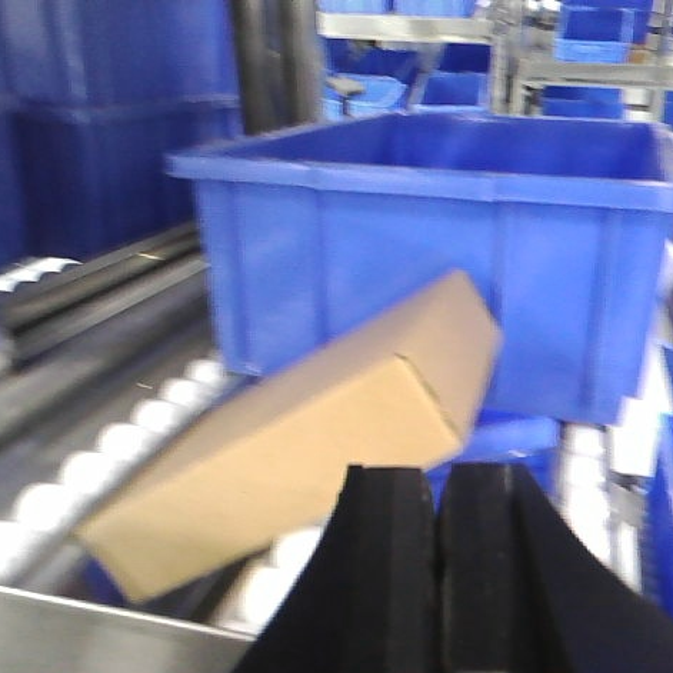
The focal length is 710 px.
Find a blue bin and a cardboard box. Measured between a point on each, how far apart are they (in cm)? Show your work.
Blue bin: at (443, 235), depth ~ 45.3 cm
Cardboard box: at (297, 435), depth ~ 32.9 cm
Difference across the image ~ 12.9 cm
Depth difference = 45.3 - 32.9 = 12.4 cm
Total distance = sqrt(difference across the image**2 + depth difference**2) = sqrt(12.9**2 + 12.4**2) = 17.9 cm
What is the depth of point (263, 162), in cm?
46.3
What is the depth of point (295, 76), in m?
0.858
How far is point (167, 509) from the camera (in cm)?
35.8
